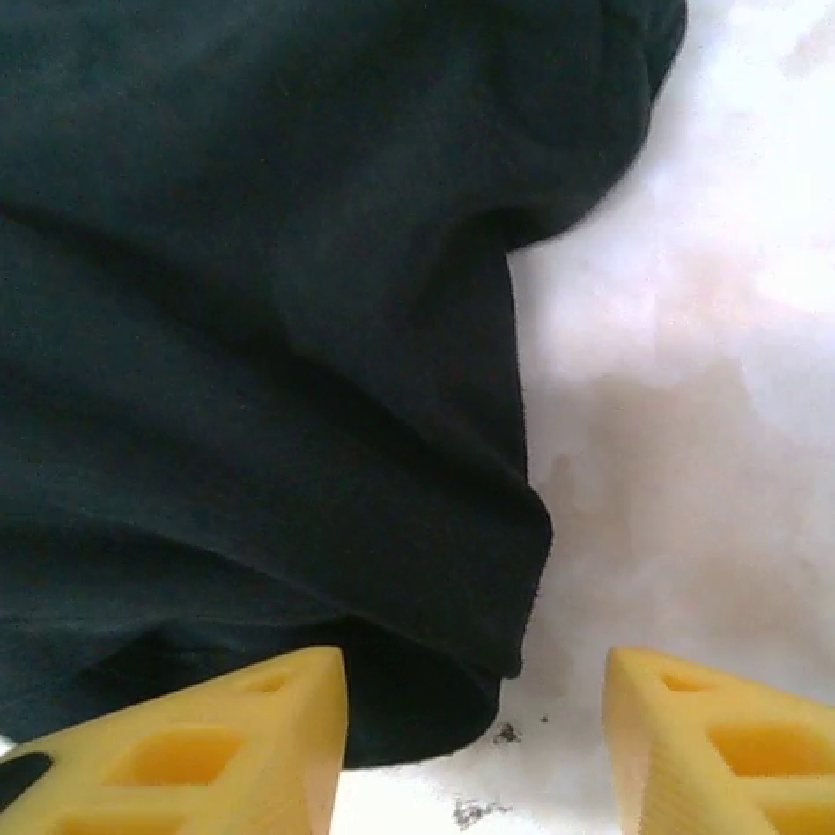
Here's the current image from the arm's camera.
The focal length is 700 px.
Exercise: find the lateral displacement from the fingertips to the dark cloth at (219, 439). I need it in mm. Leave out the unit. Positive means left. +42
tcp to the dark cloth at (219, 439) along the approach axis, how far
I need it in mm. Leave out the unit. 33
